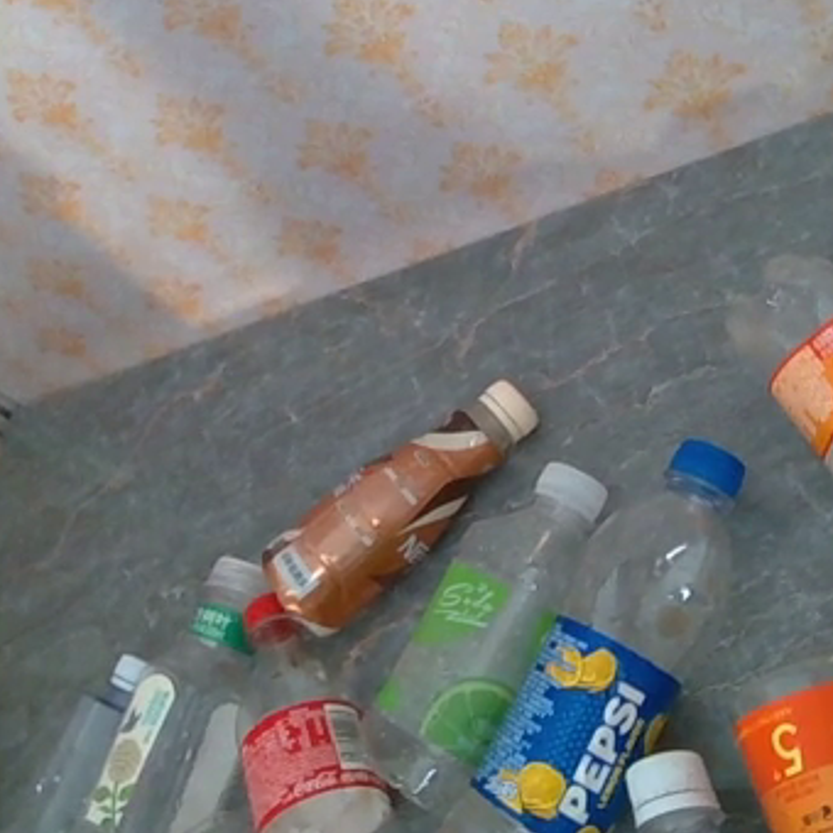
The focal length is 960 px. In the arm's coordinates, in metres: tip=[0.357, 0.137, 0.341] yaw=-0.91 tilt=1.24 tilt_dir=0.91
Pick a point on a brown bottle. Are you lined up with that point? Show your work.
Brown bottle: at (380, 513)
Spot straight below the gripper: below the picture
Gap right in the picture: about -0.202 m
Gap up in the picture: about 0.222 m
Picture right, in the arm's axes = (cos(yaw), sin(yaw)) = (cos(-0.91), sin(-0.91)) = (0.614, -0.790)
Picture up, in the arm's axes = (-sin(yaw), cos(yaw)) = (0.790, 0.614)
Move = gap right * picture right + gap up * picture up = -0.202 * (0.614, -0.790) + 0.222 * (0.790, 0.614) = (0.051, 0.296) m
Target = tip + move = (0.357, 0.137) + (0.051, 0.296) = (0.408, 0.433) m
Length of the move = sqrt(0.051^2 + 0.296^2) = 0.300 m
Lined up (within 0.02 m)? 0.300 >= 0.02, so no
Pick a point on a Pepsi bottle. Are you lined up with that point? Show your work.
Pepsi bottle: at (596, 701)
Spot straight below the gripper: below the picture
Gap right in the picture: about -0.098 m
Gap up in the picture: about 0.103 m
Picture right, in the arm's axes = (cos(yaw), sin(yaw)) = (cos(-0.91), sin(-0.91)) = (0.614, -0.790)
Picture up, in the arm's axes = (-sin(yaw), cos(yaw)) = (0.790, 0.614)
Move = gap right * picture right + gap up * picture up = -0.098 * (0.614, -0.790) + 0.103 * (0.790, 0.614) = (0.021, 0.141) m
Target = tip + move = (0.357, 0.137) + (0.021, 0.141) = (0.378, 0.278) m
Length of the move = sqrt(0.021^2 + 0.141^2) = 0.143 m
Lined up (within 0.02 m)? 0.143 >= 0.02, so no
